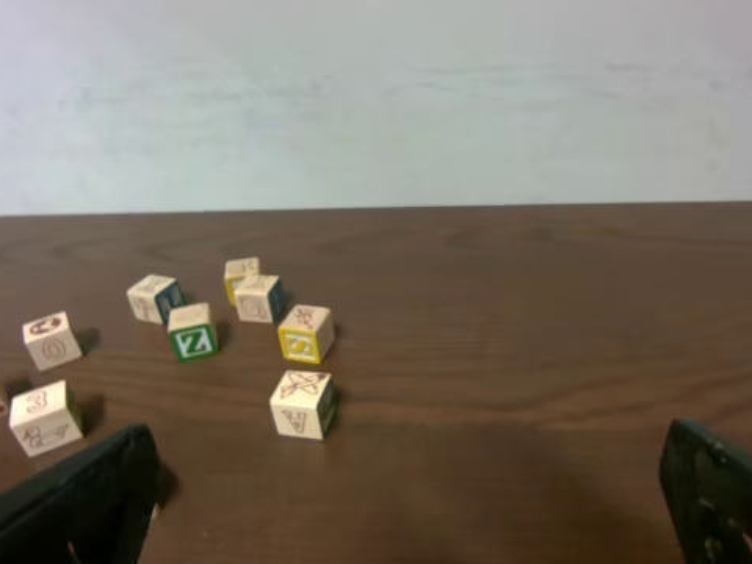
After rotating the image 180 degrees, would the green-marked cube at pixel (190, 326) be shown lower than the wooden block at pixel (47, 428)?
Yes.
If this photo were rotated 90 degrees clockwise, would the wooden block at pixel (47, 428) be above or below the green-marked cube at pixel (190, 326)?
Above.
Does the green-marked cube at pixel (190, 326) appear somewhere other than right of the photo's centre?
Yes.
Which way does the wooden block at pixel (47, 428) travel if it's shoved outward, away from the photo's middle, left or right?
Left.
